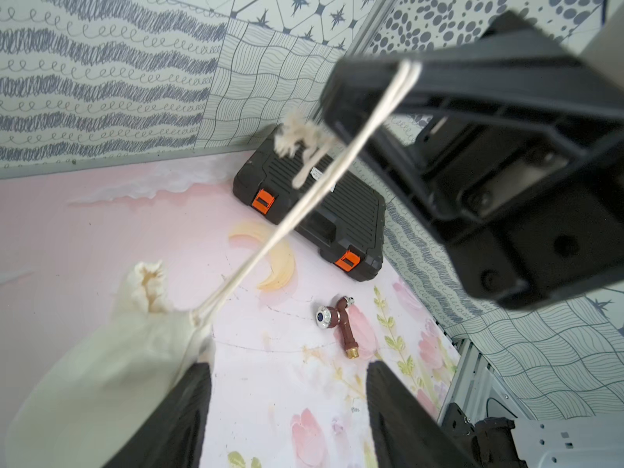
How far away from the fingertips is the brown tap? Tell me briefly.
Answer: 42 centimeters, roughly.
